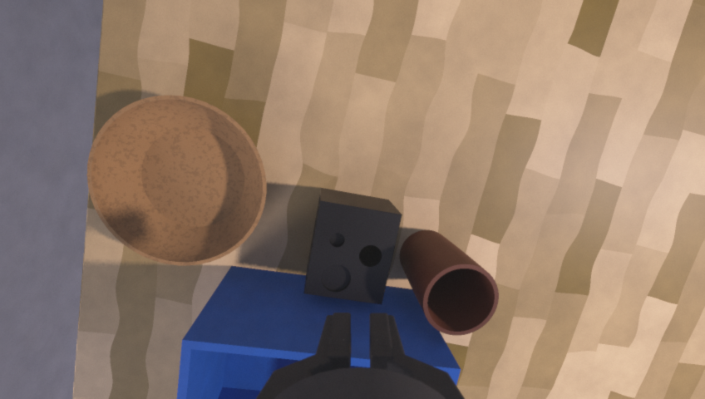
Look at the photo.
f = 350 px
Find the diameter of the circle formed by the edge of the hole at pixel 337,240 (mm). 12
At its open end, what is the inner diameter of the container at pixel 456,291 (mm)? 50
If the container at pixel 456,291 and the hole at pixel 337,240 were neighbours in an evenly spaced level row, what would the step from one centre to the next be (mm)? 95
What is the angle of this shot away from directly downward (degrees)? 13
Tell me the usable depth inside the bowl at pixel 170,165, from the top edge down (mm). 31
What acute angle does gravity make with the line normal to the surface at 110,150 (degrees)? 60
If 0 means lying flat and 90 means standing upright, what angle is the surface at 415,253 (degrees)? 88
